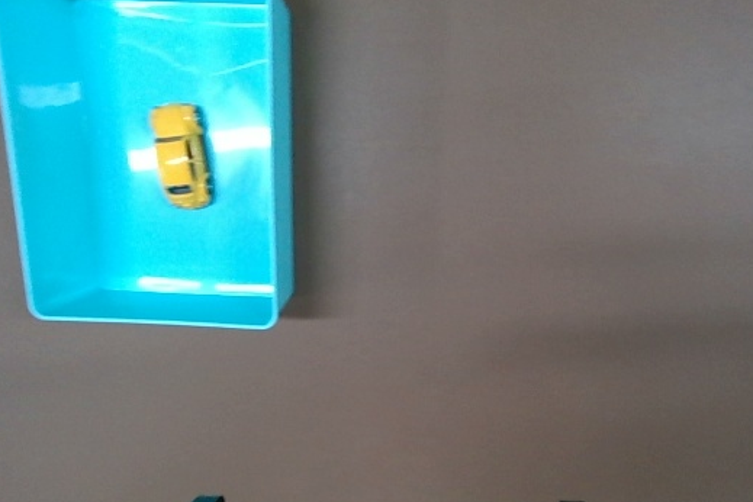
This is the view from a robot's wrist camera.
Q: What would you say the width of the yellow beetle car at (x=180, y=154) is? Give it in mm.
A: 46 mm
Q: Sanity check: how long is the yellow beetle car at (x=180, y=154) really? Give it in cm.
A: 10.5 cm
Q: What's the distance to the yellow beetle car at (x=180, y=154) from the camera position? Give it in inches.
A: 22.3 in
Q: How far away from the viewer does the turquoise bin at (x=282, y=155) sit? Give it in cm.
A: 54.7 cm
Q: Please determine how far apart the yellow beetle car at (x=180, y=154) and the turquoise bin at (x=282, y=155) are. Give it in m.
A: 0.110 m
